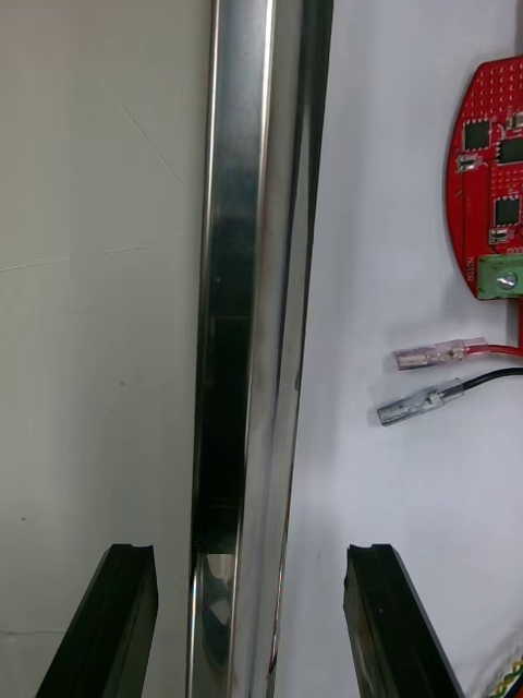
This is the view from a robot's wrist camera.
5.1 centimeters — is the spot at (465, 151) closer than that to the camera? no
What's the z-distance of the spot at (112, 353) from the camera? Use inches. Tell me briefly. The estimated depth of the spot at (112, 353) from the camera is 5 inches.
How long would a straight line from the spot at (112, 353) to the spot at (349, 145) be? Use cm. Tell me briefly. The distance separating the spot at (112, 353) and the spot at (349, 145) is roughly 8 centimeters.
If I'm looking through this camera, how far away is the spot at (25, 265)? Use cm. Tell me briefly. The distance from the camera to the spot at (25, 265) is 12 centimeters.
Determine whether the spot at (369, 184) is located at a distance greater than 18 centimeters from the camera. no
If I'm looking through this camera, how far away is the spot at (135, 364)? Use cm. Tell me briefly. The z-distance from the camera to the spot at (135, 364) is 12 centimeters.
